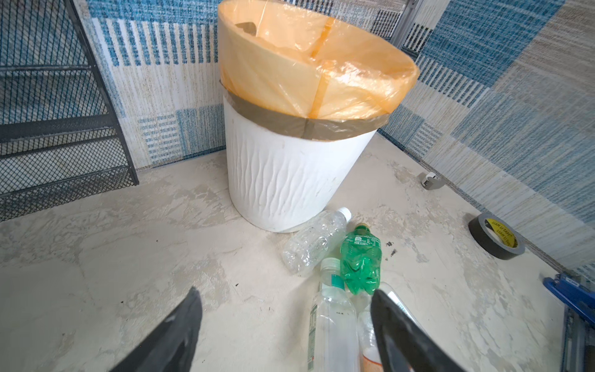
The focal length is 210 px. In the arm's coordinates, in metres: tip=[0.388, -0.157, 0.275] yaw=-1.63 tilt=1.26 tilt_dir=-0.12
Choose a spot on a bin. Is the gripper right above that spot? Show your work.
Bin: pixel (290, 180)
Where the gripper would land: (246, 369)
Error right in the picture ≈ 0.029 m
Error up in the picture ≈ 0.176 m
Picture right, in the arm's axes = (cos(yaw), sin(yaw)) = (cos(-1.63), sin(-1.63)) = (-0.059, -0.998)
Picture up, in the arm's axes = (-sin(yaw), cos(yaw)) = (0.998, -0.059)
Move = error right × picture right + error up × picture up = 0.029 × (-0.059, -0.998) + 0.176 × (0.998, -0.059) = (0.174, -0.039) m
Target = tip + move = (0.388, -0.157) + (0.174, -0.039) = (0.562, -0.196) m
Length of the move = √(0.174² + (-0.039)²) = 0.178 m
Lined up (within 0.02 m)? 0.178 ≥ 0.02, so no
